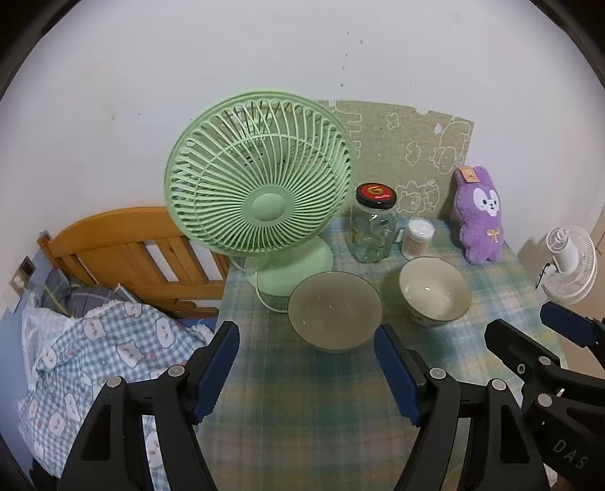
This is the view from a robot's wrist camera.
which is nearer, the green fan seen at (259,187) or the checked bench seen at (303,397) the green fan
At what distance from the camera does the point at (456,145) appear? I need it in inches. 15.1 in
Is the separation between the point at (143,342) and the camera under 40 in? yes
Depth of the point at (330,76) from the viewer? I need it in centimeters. 30.9 cm
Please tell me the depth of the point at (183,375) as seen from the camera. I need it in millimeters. 69 mm
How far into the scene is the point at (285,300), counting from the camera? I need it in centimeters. 39.7 cm
